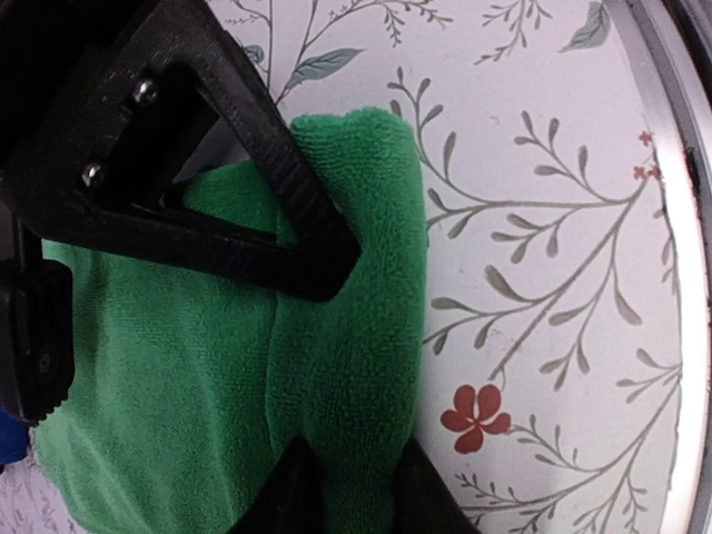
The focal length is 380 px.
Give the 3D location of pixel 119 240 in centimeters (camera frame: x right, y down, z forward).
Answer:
(-5.2, -0.5, 7.4)

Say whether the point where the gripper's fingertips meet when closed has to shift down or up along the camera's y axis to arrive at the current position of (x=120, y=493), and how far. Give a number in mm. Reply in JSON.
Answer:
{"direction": "down", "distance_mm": 44}

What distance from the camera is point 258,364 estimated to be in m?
0.096

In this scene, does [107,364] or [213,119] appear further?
[107,364]

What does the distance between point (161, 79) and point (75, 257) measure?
11.7cm

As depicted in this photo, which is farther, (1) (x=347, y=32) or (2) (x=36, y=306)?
(1) (x=347, y=32)

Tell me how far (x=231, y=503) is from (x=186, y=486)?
0.073 ft

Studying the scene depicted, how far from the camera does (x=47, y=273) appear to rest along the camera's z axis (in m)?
0.094

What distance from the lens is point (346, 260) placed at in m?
0.089

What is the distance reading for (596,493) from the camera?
73 millimetres

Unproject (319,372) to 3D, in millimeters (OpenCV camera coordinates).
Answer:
(-8, 26, 86)

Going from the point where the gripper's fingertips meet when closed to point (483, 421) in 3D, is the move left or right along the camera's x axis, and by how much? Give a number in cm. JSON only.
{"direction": "right", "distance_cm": 3.3}

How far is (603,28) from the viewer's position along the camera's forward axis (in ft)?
0.276

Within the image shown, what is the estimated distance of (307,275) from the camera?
89 mm

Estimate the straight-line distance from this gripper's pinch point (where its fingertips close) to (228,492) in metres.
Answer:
0.041

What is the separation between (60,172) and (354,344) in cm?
7.6

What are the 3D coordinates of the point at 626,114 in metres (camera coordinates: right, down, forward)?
(0.076, -0.041, 0.081)

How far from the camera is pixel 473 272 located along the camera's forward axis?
9.4cm

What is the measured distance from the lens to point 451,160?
0.328 ft

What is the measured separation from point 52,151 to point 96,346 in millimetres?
99

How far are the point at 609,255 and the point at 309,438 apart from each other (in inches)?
3.44

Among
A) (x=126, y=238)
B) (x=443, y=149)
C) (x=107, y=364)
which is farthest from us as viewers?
(x=107, y=364)

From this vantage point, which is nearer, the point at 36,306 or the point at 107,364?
the point at 36,306

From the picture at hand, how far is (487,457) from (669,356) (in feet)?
0.179

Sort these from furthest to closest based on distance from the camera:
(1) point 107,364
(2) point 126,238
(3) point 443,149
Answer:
(1) point 107,364, (3) point 443,149, (2) point 126,238

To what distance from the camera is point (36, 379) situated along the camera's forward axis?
9.1 centimetres

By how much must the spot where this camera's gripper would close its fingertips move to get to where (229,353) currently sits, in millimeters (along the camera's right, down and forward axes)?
(-35, -26, 6)
